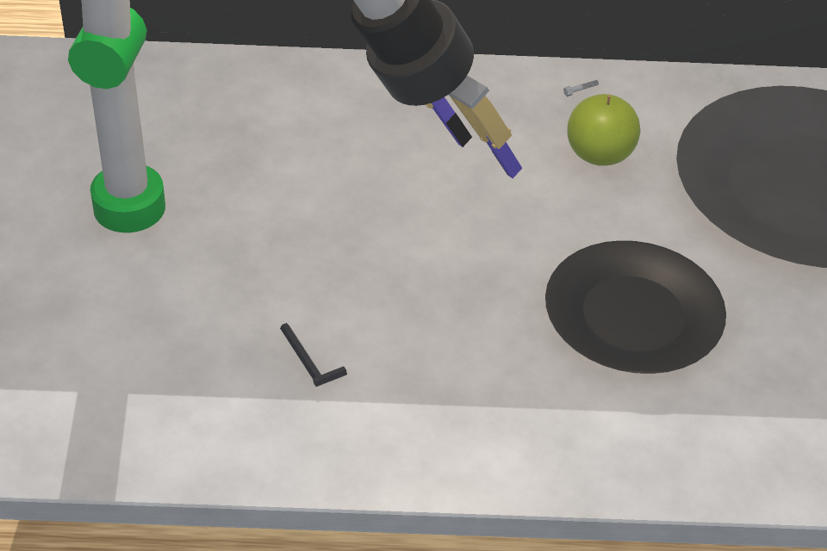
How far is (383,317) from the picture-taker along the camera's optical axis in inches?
54.85

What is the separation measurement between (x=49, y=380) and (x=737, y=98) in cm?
75.2

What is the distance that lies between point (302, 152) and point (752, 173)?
0.449 meters

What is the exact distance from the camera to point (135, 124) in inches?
54.56

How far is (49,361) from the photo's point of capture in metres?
1.343

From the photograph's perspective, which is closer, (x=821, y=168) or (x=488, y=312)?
(x=488, y=312)

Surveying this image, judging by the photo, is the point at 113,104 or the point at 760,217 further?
the point at 760,217

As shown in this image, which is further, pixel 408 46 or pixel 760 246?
pixel 760 246

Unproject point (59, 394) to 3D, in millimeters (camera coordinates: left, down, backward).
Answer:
(303, 102, -1318)

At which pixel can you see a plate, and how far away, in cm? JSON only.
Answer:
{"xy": [636, 306], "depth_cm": 140.8}

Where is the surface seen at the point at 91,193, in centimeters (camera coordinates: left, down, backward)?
(30.1, -7.7, -144.5)

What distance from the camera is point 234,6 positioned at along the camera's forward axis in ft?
6.572

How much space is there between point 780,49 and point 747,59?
4.4cm

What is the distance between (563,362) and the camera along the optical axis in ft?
4.476

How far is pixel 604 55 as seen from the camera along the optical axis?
2051mm

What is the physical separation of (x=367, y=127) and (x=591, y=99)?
22.9cm

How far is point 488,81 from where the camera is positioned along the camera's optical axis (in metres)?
1.631

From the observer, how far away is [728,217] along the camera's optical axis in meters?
1.480
